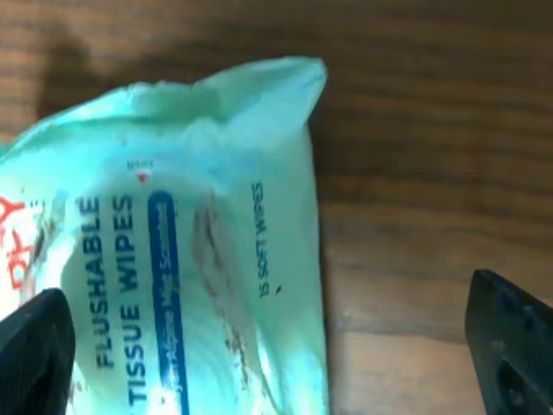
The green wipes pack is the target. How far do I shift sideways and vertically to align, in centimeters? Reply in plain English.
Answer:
That's 2.0 cm left and 2.1 cm up.
